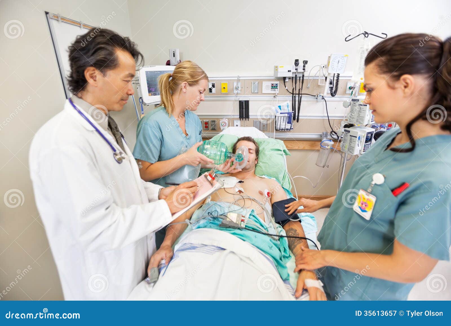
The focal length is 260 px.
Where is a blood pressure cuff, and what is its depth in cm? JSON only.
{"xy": [282, 213], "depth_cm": 136.9}
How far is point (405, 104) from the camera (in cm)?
75.0
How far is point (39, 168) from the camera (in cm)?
77.0
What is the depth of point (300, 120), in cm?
230.2
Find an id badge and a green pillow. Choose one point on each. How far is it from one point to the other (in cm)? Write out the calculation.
Id badge: pixel (364, 204), depth ~ 83.8 cm
Green pillow: pixel (265, 157), depth ~ 189.8 cm
Difference across the image ~ 23.8 cm
Depth difference = 189.8 - 83.8 = 106.0 cm
Straight-line distance = sqrt(difference across the image**2 + depth difference**2) = sqrt(23.8**2 + 106.0**2) = 108.6 cm
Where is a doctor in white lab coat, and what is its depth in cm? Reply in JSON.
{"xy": [95, 180], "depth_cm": 80.1}
